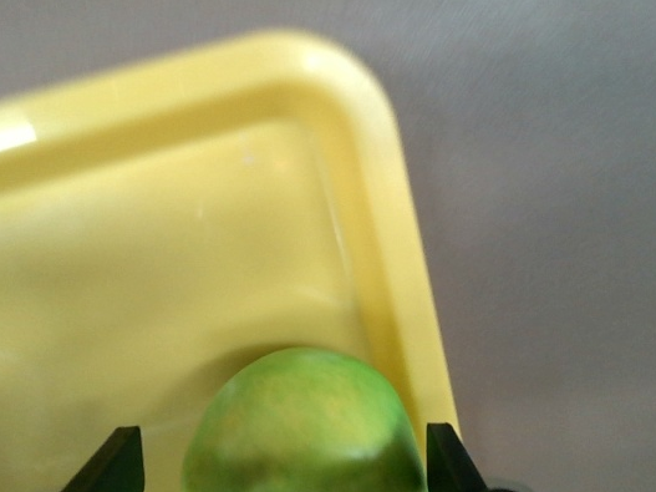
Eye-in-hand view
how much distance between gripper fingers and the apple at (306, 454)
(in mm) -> Around 25 mm
